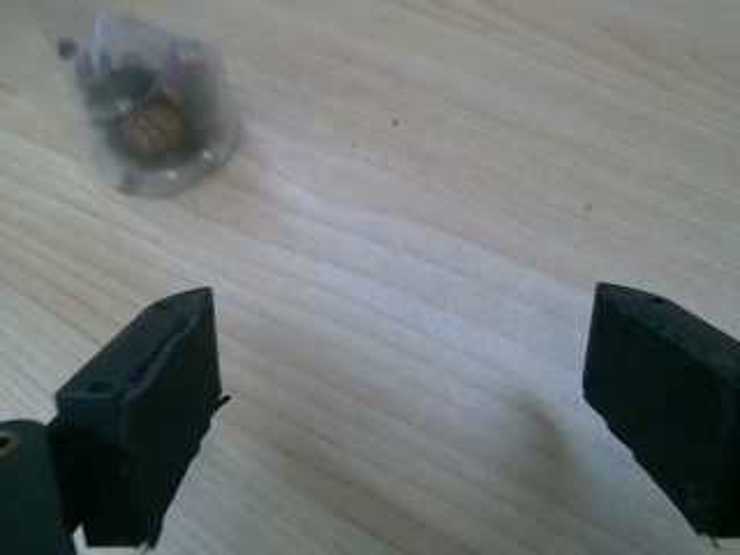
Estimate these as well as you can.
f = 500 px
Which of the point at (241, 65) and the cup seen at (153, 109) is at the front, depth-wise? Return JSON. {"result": "cup seen at (153, 109)"}
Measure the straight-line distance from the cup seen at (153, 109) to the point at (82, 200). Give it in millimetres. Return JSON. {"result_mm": 41}
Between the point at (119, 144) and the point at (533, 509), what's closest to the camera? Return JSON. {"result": "point at (533, 509)"}
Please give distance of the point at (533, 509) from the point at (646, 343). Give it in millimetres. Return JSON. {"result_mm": 49}
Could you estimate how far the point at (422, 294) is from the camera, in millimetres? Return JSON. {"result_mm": 133}
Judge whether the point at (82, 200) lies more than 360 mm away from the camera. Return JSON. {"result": false}
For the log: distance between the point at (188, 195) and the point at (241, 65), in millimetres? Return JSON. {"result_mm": 60}
